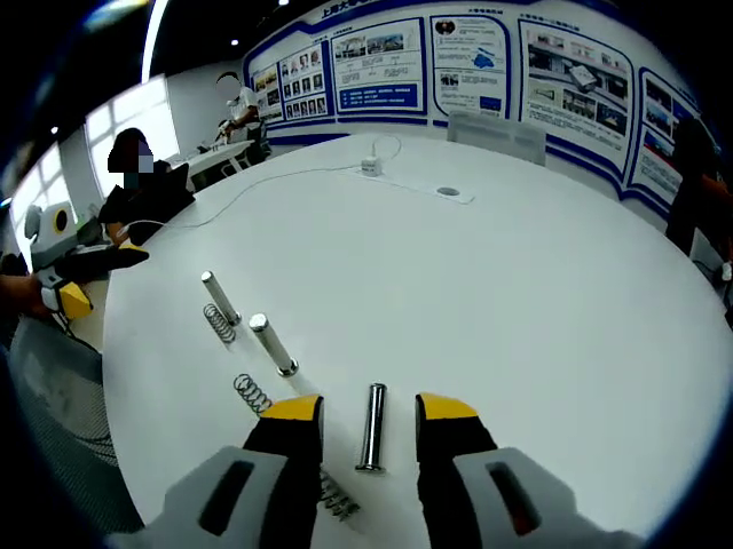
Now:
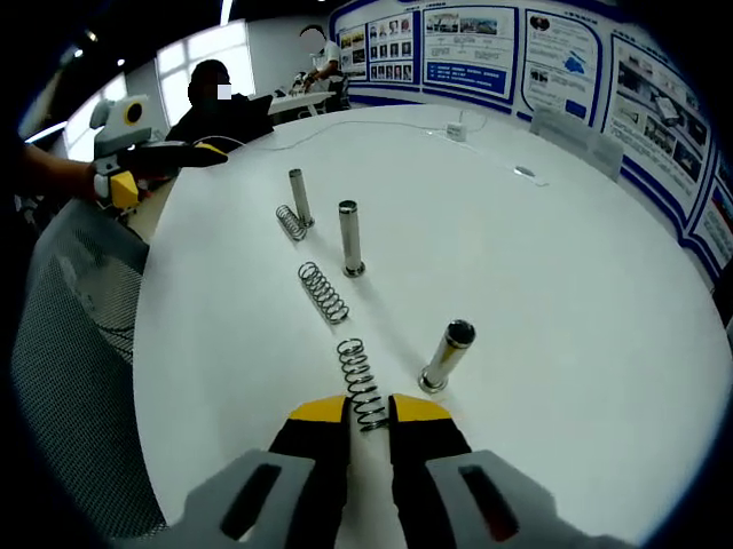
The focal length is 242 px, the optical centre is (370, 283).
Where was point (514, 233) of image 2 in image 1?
[445, 275]
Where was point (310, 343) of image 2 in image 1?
hidden
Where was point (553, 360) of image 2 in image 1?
[509, 404]
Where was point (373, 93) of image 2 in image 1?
[291, 132]
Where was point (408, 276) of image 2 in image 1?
[341, 362]
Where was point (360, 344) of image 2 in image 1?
hidden
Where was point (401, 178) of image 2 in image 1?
[319, 241]
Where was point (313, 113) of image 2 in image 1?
[235, 167]
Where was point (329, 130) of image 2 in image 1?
[245, 194]
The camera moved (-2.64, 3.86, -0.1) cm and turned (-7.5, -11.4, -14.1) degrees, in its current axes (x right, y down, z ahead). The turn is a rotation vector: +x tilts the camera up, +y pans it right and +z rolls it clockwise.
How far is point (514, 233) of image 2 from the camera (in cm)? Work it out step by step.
In image 1: (445, 275)
Lens distortion: too large to triangulate
Estimated depth ≈ 21.4 cm
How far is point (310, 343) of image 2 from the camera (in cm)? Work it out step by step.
In image 1: hidden, so can't triangulate
Estimated depth ≈ 14.5 cm
